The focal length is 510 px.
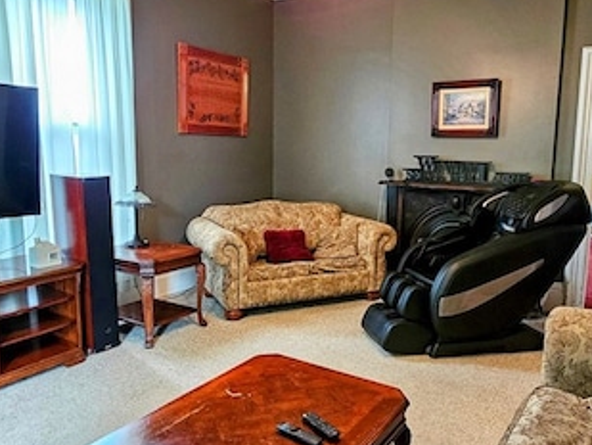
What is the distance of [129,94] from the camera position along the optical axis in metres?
3.93

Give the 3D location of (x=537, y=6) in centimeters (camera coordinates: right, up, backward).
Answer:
(190, 169, -389)

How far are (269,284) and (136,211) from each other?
117 cm

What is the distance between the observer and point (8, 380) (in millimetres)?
2808

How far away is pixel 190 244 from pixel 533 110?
2.97 metres

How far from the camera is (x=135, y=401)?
2661 millimetres

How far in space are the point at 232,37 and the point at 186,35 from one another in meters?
0.58

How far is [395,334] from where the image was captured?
3119 mm

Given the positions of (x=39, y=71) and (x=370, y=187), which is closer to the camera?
(x=39, y=71)

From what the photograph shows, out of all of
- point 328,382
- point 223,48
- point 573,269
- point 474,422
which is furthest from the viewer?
point 223,48

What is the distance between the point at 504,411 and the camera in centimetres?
249

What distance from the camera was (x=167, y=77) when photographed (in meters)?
4.26

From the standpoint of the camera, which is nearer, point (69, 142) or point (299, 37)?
point (69, 142)

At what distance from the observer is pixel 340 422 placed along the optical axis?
62.7 inches

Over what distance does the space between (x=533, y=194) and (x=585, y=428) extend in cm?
187

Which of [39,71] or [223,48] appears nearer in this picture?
[39,71]

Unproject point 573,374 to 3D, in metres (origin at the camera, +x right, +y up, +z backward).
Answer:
(1.02, -0.56, -1.84)

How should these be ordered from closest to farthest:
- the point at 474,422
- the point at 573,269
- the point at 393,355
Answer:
1. the point at 474,422
2. the point at 393,355
3. the point at 573,269

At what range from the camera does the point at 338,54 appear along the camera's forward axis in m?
5.00

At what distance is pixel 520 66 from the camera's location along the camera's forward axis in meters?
4.02

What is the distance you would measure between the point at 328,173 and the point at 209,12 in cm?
186

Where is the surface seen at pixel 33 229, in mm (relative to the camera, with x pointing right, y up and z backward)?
(-1682, -40, -3421)

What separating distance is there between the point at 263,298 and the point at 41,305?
59.0 inches
